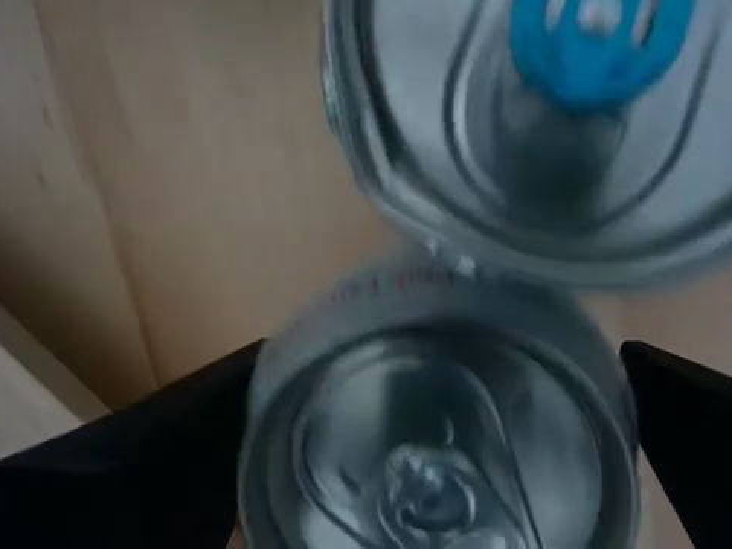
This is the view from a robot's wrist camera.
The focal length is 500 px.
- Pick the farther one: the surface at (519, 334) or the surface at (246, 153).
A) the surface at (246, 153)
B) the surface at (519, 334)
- A
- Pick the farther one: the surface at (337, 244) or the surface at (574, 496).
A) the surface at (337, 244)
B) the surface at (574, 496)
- A
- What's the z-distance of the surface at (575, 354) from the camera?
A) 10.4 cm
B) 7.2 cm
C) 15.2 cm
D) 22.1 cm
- B
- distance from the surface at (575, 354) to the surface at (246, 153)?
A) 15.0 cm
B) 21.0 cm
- A
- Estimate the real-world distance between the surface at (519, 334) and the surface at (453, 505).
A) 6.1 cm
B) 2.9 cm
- B
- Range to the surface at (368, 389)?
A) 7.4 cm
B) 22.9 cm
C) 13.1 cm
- A
